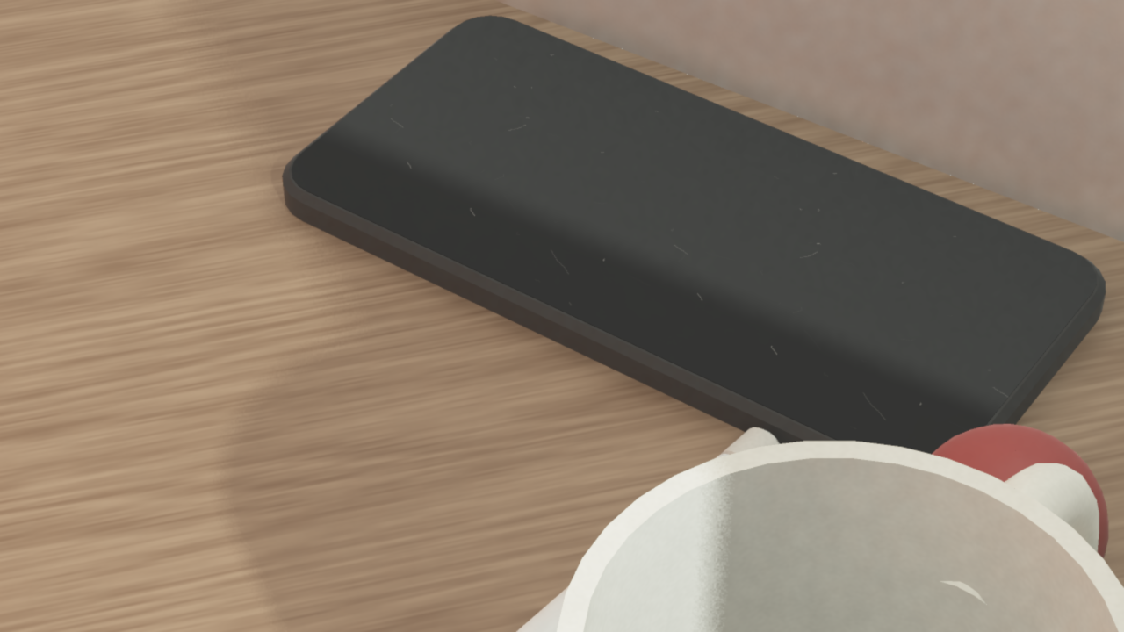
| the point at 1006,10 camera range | 49 centimetres |
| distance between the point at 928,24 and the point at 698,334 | 8 centimetres |
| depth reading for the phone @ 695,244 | 49 centimetres |
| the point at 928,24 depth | 50 centimetres |
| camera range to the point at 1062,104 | 49 centimetres |
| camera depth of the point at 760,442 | 45 centimetres |
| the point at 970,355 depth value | 47 centimetres |
